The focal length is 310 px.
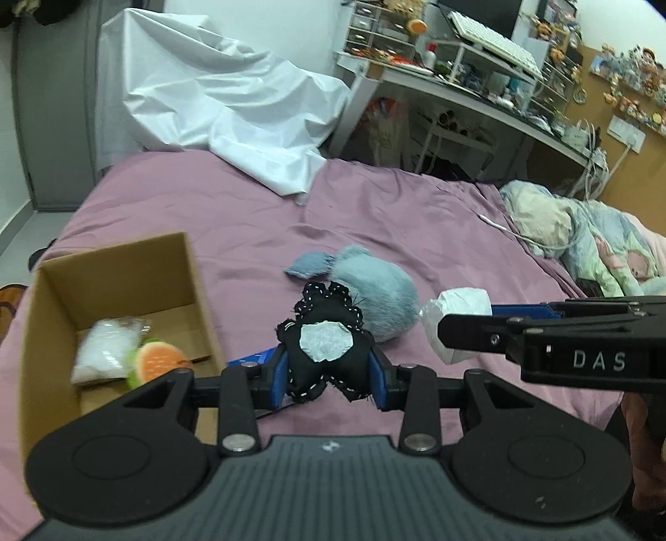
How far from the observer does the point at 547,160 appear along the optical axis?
1017 millimetres

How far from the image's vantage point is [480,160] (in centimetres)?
102.6

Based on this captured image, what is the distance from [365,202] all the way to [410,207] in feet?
0.28

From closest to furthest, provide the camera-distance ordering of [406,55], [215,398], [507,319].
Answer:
[215,398]
[507,319]
[406,55]

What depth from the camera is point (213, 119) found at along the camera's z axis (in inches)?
23.19

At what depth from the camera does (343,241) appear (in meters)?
0.42

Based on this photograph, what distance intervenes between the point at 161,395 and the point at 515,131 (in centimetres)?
154.0

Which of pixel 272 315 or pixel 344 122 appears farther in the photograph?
pixel 344 122

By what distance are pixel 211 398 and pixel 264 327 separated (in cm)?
21.6

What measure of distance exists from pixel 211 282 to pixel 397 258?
0.800 feet

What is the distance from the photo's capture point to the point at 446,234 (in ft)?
1.63

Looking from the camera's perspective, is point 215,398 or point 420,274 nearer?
point 215,398

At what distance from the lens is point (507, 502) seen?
0.04 m

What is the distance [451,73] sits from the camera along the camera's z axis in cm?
71.6

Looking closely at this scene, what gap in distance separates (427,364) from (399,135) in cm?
84.0

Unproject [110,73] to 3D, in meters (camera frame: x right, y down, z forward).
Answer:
(-0.508, -0.475, 0.462)

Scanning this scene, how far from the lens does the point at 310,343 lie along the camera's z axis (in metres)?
0.14

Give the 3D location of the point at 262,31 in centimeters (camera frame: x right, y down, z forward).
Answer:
(-21.7, -79.4, 74.4)

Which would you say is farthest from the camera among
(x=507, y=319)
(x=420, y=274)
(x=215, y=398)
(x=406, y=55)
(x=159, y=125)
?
(x=406, y=55)

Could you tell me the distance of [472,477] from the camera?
0.151ft

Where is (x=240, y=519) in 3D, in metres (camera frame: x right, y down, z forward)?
(-0.015, 0.041, 0.039)

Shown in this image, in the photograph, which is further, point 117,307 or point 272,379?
point 117,307

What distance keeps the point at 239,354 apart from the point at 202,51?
0.77m
